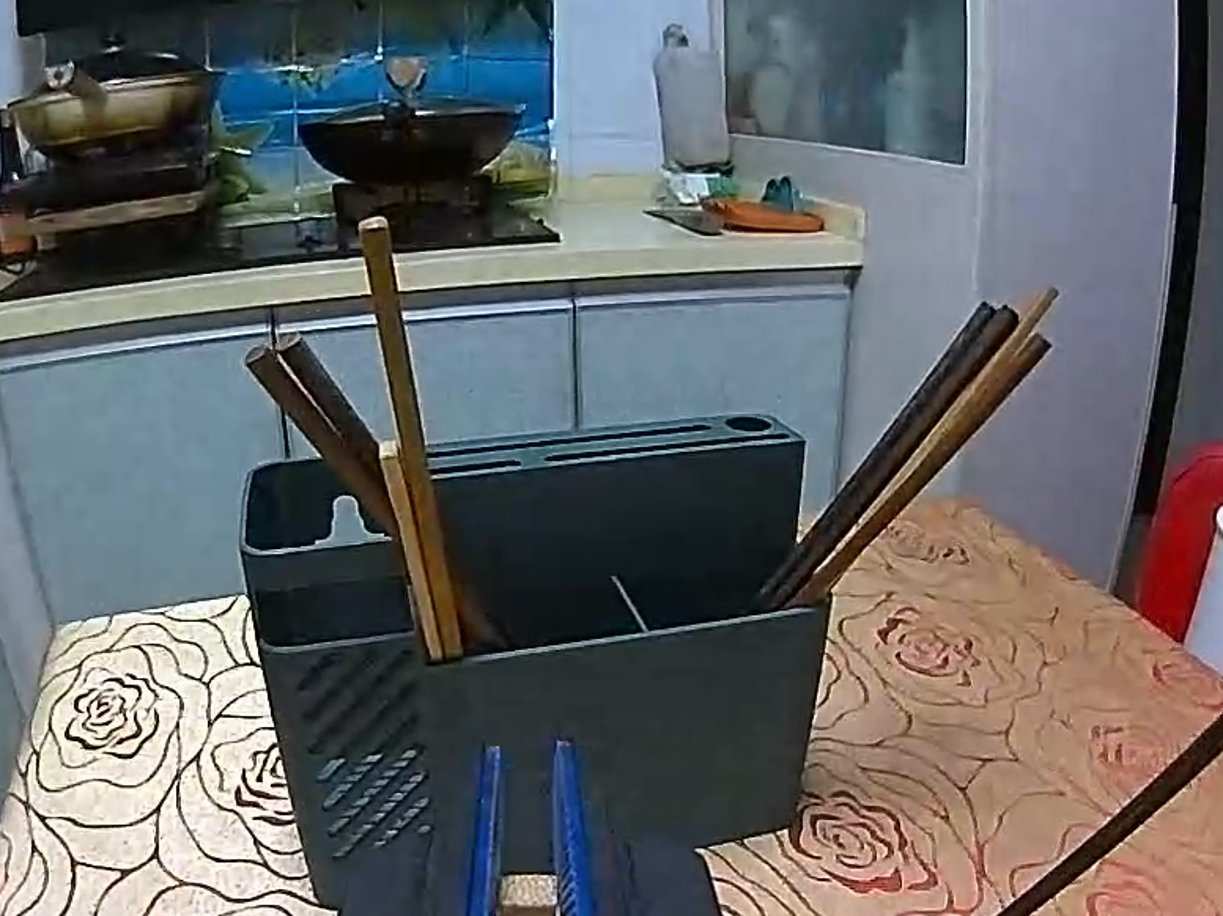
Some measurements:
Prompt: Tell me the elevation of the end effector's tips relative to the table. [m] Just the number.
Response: 0.203

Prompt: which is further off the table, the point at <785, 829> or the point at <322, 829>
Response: point at <322, 829>

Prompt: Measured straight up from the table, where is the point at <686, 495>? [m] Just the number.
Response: 0.145

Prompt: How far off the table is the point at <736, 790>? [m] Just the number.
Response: 0.030

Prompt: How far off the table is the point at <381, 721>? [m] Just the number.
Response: 0.092

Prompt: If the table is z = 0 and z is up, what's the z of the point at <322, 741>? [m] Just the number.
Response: 0.086

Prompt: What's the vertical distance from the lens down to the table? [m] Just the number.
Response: 0.290

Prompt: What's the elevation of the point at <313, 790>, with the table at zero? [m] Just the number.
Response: 0.063

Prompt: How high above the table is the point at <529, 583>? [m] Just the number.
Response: 0.117

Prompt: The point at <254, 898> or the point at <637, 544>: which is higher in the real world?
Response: point at <637, 544>

